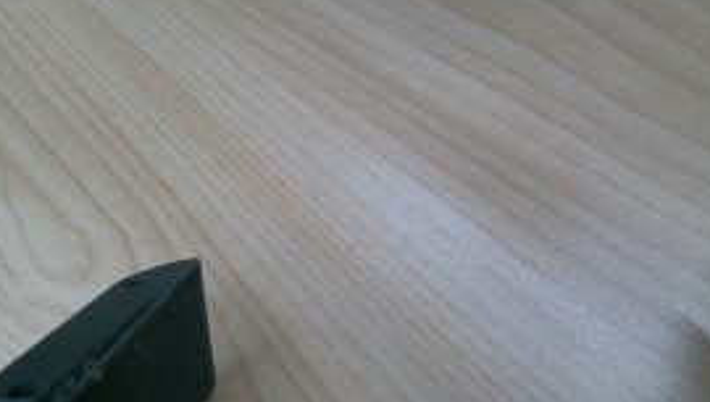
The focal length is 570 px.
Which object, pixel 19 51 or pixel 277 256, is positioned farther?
pixel 19 51

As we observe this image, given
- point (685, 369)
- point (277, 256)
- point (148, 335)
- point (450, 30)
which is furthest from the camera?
point (450, 30)

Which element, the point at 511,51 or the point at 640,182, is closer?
the point at 640,182

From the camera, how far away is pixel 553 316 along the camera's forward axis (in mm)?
108

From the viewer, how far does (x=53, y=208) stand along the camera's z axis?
136 mm

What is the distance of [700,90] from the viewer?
5.22 inches

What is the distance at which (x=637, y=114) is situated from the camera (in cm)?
13.1

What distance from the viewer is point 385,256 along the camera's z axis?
0.385 feet

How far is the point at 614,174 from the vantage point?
0.122 metres

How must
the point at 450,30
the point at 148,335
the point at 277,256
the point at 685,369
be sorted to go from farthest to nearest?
1. the point at 450,30
2. the point at 277,256
3. the point at 685,369
4. the point at 148,335

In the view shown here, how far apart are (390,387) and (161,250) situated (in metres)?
0.058

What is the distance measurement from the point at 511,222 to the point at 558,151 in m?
0.022

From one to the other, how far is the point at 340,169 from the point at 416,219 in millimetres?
23

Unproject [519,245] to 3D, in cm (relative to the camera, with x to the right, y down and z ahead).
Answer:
(3.5, 0.9, 11.8)

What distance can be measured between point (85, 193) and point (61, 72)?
42 mm

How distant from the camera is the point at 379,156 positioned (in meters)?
0.133

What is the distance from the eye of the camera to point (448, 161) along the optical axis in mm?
132

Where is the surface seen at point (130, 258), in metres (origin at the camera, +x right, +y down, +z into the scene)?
(-0.047, 0.013, 0.127)

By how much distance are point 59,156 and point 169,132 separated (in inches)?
1.03

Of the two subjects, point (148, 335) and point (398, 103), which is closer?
point (148, 335)

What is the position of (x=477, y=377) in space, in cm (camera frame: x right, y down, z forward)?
(2.3, 3.2, 10.2)

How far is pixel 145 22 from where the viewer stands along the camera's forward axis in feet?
0.553
